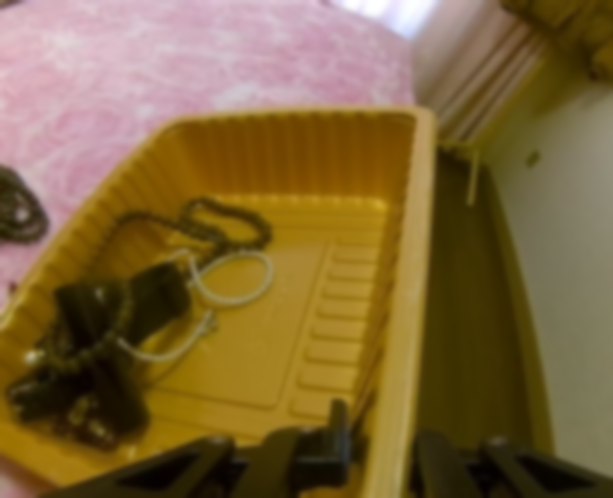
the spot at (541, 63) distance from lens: 143.8 centimetres
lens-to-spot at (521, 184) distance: 165.7 centimetres
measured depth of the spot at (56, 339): 16.8 centimetres
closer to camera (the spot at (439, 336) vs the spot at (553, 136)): The spot at (439, 336)
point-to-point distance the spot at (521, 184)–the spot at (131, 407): 185.9 centimetres
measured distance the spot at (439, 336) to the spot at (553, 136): 110.9 centimetres
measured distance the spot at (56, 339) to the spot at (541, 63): 190.5 centimetres
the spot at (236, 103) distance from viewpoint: 47.0 centimetres
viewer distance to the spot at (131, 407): 16.9 centimetres
